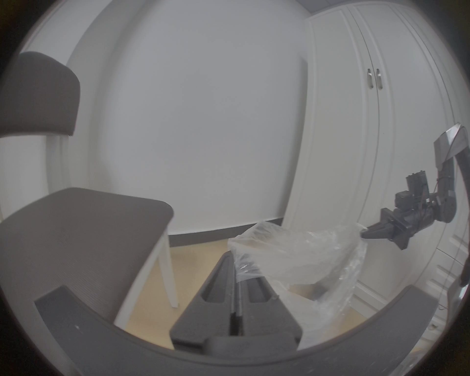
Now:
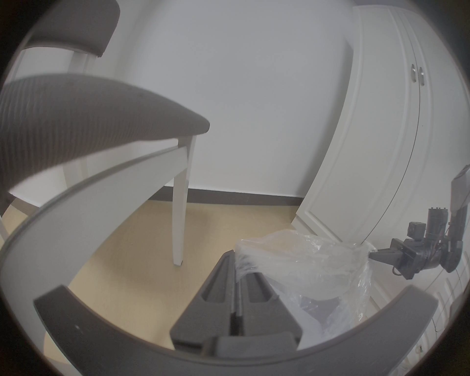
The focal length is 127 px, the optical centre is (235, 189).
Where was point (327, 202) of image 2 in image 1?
[303, 223]
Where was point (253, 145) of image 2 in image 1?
[225, 185]
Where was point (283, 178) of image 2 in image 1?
[260, 206]
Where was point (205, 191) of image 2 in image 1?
[190, 233]
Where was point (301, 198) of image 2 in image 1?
[281, 218]
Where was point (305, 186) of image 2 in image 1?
[283, 205]
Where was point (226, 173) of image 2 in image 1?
[205, 215]
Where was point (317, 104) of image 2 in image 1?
[280, 131]
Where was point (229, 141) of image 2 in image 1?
[202, 186]
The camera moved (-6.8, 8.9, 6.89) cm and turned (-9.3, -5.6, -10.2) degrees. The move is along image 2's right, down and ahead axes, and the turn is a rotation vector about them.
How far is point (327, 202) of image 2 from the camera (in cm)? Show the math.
Match in image 1: (303, 223)
Lens distortion: too large to triangulate
Depth by eye ~ 56.5 cm
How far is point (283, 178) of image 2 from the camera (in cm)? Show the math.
Match in image 1: (260, 206)
Lens distortion: small
Without the rotation = (260, 206) rotated by (9.3, 5.6, 10.2) degrees = (271, 191)
Disparity in y = 191 - 178 = 13 px
Pixels from centre = 191 - 189 = 2 px
Depth = (focal length * move down - pixels from centre * move ahead) / disparity = (127 * 8.9 - 2 * 6.89) / 13 = (1130.3 - 13.78) / 13 = 1116.52 / 13 = 85.9 cm
